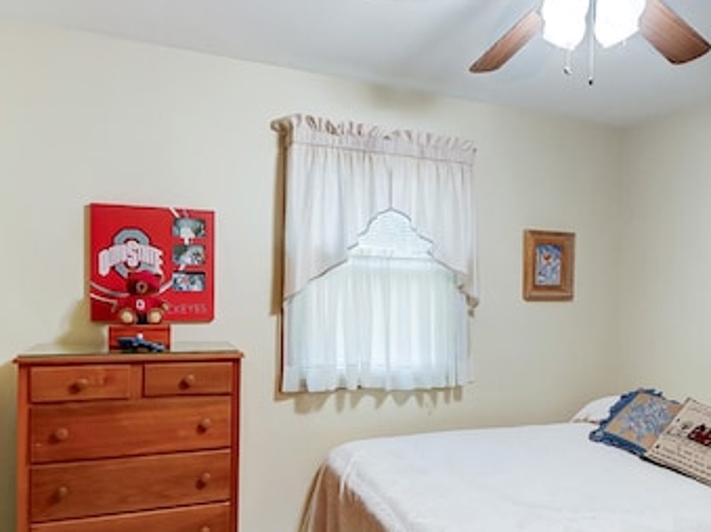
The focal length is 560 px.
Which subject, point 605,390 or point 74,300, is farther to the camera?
point 605,390

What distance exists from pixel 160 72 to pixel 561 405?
9.52 ft

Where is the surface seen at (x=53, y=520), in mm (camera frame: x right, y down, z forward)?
(-1055, 908, 2054)

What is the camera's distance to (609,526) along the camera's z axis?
1703 mm

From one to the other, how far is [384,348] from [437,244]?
0.65 meters

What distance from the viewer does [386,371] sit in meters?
2.98

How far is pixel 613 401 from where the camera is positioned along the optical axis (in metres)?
3.03

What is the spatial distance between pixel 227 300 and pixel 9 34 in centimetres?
142

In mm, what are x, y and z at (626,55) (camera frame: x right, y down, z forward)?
(1256, -965, 2541)

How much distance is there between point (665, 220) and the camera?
3.28m

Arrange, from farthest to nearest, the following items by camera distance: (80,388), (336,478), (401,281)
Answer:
(401,281) > (336,478) > (80,388)

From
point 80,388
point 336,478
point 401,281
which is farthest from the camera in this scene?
point 401,281

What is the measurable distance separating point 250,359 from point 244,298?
30cm

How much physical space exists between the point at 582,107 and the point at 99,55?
2550 mm

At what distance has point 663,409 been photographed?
2.61 m

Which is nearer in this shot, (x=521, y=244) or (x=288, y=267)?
(x=288, y=267)

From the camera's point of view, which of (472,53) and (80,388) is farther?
(472,53)

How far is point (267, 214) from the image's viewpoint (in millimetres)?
2905

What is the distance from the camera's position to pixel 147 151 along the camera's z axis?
2736mm

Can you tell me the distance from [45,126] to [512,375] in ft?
8.86

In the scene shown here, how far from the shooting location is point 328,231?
2.91 metres

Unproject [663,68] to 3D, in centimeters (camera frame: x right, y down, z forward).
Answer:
(150, -95, 264)

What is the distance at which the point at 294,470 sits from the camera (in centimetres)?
285
